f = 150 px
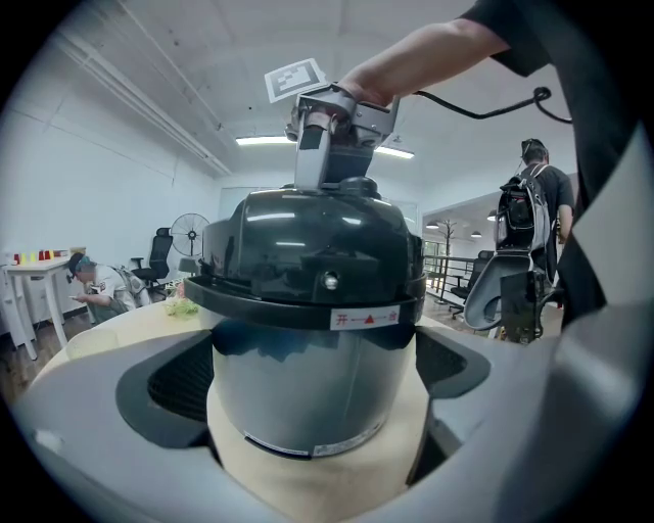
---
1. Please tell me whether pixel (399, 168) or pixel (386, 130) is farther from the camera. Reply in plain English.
Pixel (399, 168) is the farther one.
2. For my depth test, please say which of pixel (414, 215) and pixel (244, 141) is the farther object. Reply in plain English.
Pixel (414, 215), I'd say.
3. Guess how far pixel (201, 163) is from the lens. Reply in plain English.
About 2.78 meters from the camera.
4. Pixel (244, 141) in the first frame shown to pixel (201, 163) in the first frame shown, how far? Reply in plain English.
Around 1.49 meters.
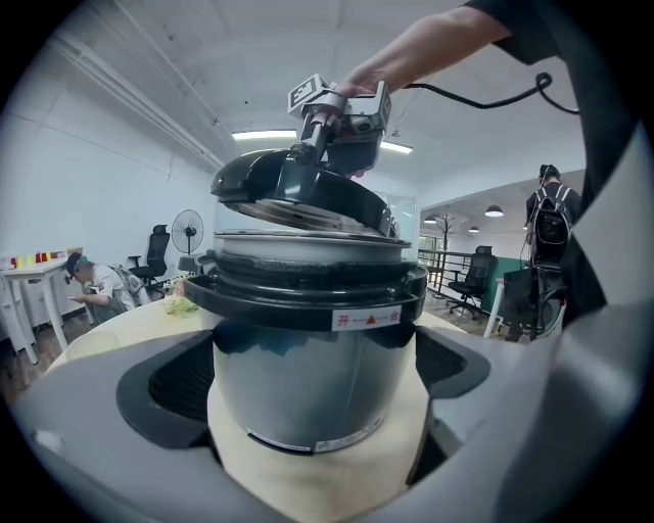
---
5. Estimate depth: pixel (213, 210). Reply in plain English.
It's roughly 3.54 meters from the lens.
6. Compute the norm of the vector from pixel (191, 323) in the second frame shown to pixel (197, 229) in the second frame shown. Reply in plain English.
It comes to 3.15 meters.
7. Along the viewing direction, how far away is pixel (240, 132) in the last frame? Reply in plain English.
I'd say 2.18 meters.
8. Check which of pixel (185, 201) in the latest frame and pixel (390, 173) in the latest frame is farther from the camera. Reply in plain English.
Pixel (390, 173) in the latest frame lies farther out.
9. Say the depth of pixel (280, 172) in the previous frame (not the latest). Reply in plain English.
Its depth is about 3.63 meters.
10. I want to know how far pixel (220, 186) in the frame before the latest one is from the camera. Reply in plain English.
It's 3.52 meters away.
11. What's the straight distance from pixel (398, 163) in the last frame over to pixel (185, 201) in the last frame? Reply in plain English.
It comes to 5.48 meters.
